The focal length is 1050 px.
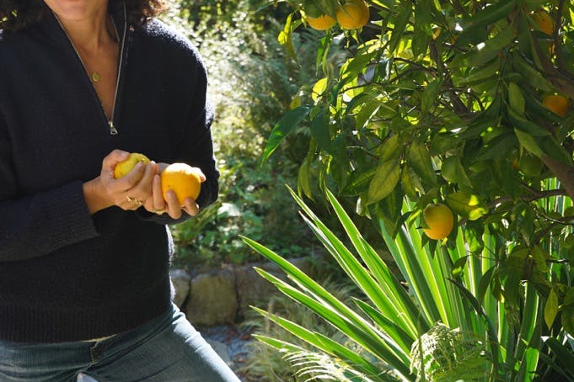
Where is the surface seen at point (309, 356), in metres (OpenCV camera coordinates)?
(0.06, 0.42, 2.72)

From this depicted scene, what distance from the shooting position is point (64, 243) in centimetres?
206

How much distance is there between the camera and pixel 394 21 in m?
1.56

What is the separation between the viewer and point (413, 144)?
1.55m

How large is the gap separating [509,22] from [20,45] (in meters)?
1.13

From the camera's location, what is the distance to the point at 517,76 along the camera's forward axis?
144 cm

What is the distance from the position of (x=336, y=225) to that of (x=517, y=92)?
4167mm

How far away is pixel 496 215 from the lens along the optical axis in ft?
6.18

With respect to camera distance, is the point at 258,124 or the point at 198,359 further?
the point at 258,124

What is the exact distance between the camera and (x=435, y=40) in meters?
1.72

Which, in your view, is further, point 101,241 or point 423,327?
point 423,327

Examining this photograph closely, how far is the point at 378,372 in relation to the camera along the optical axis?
9.06 feet

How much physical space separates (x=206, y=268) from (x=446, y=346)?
3.30 meters

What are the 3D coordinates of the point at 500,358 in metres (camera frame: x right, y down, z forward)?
(0.51, 0.40, 2.55)

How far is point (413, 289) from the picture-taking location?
9.34ft

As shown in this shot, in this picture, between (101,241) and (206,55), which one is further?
(206,55)

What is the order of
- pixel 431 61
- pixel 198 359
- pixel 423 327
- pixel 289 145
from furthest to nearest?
pixel 289 145 → pixel 423 327 → pixel 198 359 → pixel 431 61

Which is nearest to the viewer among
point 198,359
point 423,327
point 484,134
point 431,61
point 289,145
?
point 484,134

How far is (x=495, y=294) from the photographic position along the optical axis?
201 cm

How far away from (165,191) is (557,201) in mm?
1235

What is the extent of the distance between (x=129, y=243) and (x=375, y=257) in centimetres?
87

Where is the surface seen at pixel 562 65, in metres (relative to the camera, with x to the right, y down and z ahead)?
(0.44, -0.20, 1.67)

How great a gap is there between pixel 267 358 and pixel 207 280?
84 cm
